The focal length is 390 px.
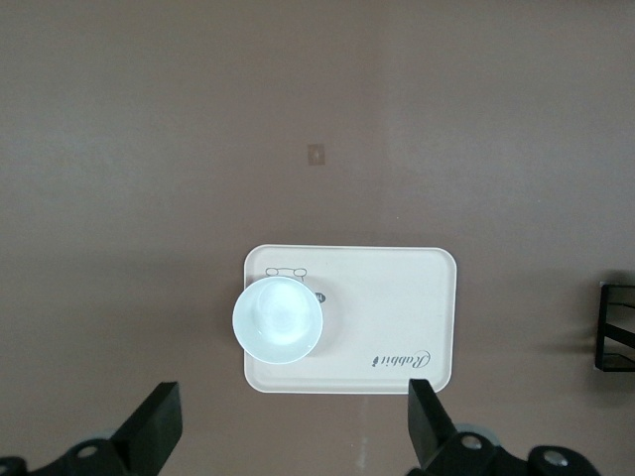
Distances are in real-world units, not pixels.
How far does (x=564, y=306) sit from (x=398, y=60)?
1.428 ft

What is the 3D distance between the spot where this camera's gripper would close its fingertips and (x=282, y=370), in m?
0.43

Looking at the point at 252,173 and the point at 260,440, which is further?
the point at 260,440

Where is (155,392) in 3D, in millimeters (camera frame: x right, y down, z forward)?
(-60, 55, 140)

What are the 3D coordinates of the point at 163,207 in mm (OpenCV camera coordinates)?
(-226, -50, 550)

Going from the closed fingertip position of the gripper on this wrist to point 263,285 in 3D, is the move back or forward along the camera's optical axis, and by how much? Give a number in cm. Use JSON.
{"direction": "forward", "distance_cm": 36.4}

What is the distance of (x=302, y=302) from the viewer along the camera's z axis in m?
0.55

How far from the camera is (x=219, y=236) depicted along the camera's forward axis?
555mm

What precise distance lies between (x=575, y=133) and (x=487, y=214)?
17.1 cm

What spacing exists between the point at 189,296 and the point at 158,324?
64mm

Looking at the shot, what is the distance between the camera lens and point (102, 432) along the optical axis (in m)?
0.58

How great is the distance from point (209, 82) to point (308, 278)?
30.9cm

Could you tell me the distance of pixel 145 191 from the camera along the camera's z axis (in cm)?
54.8

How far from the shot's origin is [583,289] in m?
0.57

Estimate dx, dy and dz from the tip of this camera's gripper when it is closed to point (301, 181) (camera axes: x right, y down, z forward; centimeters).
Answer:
(-1.7, -14.8, 38.5)

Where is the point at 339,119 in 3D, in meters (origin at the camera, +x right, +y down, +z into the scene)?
(0.027, -0.173, 0.542)

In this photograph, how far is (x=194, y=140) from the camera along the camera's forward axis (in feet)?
1.78

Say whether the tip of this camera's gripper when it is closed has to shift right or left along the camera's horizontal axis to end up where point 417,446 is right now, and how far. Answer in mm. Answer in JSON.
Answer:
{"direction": "right", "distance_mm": 45}

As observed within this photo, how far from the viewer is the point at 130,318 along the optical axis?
0.56 meters

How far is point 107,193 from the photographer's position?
0.55 meters

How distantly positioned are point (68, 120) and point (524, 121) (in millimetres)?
646

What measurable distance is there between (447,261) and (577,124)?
0.27 metres

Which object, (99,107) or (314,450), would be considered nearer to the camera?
(99,107)

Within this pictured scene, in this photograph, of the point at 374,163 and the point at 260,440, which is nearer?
the point at 374,163

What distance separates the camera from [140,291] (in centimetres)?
56.1
